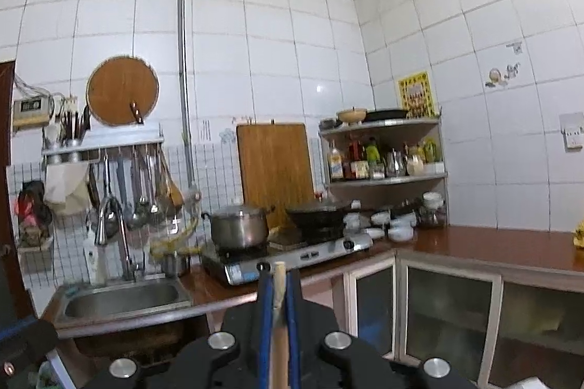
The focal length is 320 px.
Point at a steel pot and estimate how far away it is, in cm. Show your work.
Pixel: (237, 227)
Opposite edges: (237, 205), (237, 250)
Apparent size = 250 − 205 = 45 px
Real size ≈ 17.9 cm
Depth = focal length × real size / apparent size = 320 × 17.9 / 45 = 127.3 cm
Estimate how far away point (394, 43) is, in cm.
190.4
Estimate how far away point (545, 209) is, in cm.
117.8
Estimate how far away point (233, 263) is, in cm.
117.0
